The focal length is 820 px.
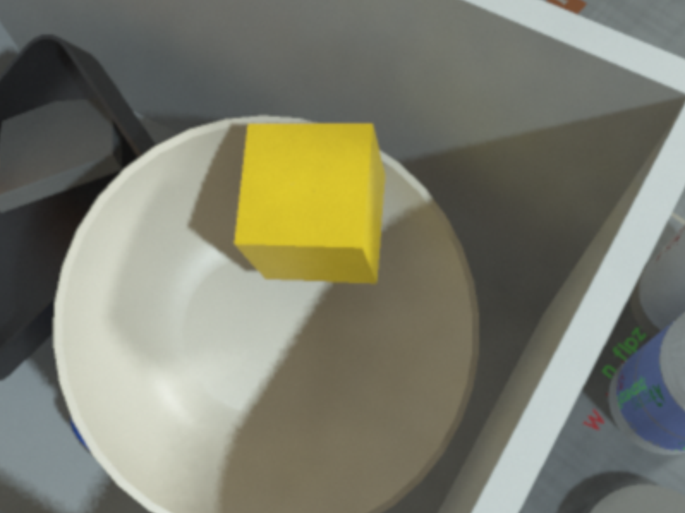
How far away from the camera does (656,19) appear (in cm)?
52.0

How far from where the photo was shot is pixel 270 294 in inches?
14.01

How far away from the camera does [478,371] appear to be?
442 mm

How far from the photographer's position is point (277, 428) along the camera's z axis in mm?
348

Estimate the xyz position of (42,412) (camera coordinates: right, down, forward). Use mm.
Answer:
(-168, 87, 443)

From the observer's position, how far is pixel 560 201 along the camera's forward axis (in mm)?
340

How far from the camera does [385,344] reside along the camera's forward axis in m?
0.359

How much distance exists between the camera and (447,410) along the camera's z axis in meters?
0.333

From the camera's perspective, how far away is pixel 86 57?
38.7 centimetres

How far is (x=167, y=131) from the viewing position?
1.654ft

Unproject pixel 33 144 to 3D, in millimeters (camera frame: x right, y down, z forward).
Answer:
(-144, -51, 381)
